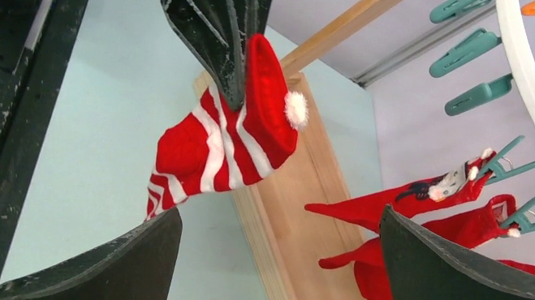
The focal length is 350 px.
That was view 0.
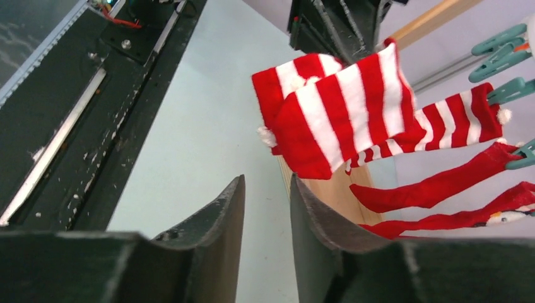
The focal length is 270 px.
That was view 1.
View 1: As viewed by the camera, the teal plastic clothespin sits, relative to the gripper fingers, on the right.
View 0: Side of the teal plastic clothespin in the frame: right.
